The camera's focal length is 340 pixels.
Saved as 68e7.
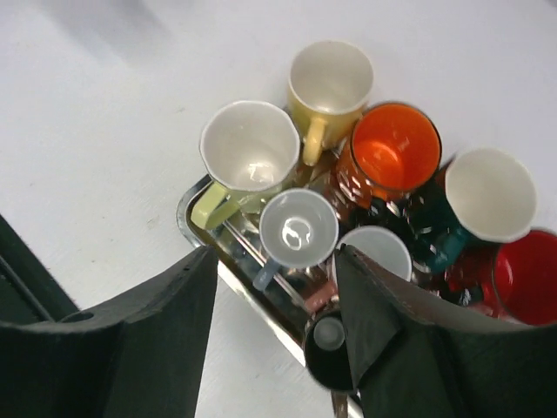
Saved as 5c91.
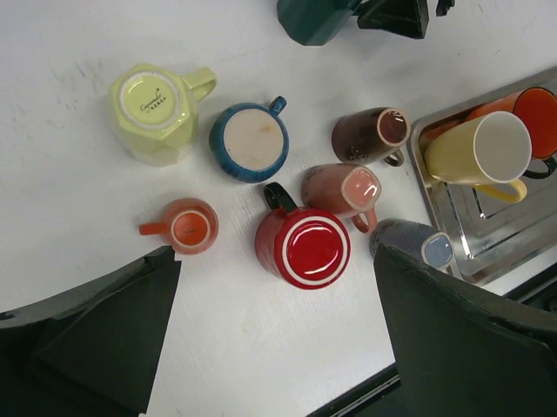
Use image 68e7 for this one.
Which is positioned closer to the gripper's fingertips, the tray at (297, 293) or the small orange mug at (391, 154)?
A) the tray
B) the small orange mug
A) the tray
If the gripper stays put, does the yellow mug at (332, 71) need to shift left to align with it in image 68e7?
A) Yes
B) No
A) Yes
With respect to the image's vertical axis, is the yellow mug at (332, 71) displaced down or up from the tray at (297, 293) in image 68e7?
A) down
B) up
B) up
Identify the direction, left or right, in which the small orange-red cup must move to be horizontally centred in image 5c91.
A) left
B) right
B) right
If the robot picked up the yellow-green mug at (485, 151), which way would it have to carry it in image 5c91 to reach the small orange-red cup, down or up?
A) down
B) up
A) down
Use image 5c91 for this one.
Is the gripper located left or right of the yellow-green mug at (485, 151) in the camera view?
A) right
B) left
B) left
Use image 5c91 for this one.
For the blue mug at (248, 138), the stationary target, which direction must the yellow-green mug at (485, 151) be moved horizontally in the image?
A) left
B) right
A) left
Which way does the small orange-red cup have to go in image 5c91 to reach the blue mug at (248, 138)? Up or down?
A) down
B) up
B) up
